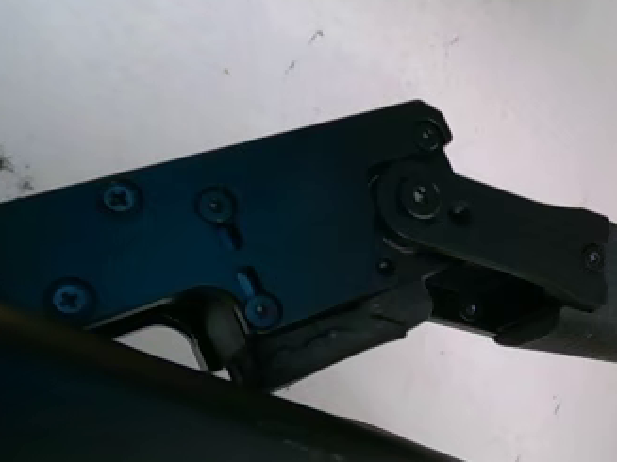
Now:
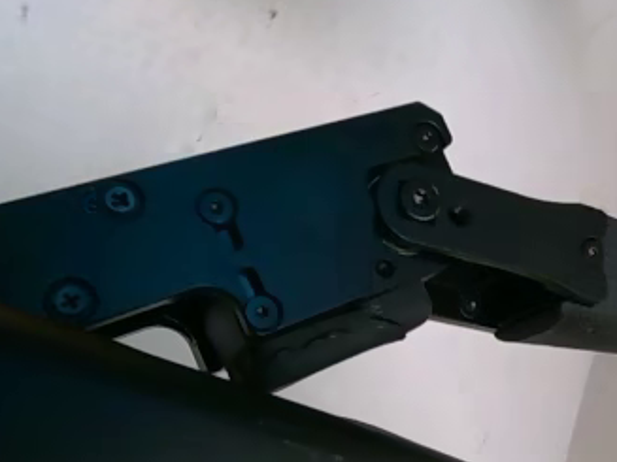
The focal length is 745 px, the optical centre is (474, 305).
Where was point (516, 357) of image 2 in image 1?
hidden
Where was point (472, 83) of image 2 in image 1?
[582, 34]
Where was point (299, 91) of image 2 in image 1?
[406, 21]
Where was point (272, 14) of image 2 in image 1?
out of view
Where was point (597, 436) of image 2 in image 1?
out of view
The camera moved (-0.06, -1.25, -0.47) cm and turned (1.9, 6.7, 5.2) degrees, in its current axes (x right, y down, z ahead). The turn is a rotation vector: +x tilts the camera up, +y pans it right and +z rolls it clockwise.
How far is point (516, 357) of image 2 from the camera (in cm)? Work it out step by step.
In image 1: hidden, so can't triangulate
Depth ≈ 54.5 cm
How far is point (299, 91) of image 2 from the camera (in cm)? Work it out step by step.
In image 1: (406, 21)
Lens distortion: small
With the camera's turn undone = (406, 21) rotated by (-1.9, -6.7, -5.2) degrees = (293, 55)
Disparity in y = 55 - 91 = -36 px
Pixels from centre = 55 - 305 = -250 px
Depth = (focal length * move down - pixels from centre * move ahead) / disparity = (745 * (-1.25) - (-250) * (-0.47)) / (-36) = (-931.25 - 117.5) / (-36) = -1048.75 / (-36) = 29.1 cm
